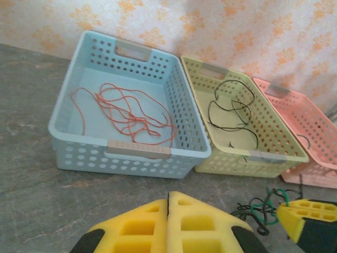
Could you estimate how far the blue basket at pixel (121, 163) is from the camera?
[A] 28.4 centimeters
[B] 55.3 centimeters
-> A
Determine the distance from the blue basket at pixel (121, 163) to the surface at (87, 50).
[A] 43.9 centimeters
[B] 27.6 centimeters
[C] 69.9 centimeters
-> B
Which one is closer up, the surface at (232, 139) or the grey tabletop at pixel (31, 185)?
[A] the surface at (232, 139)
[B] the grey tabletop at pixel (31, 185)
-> B
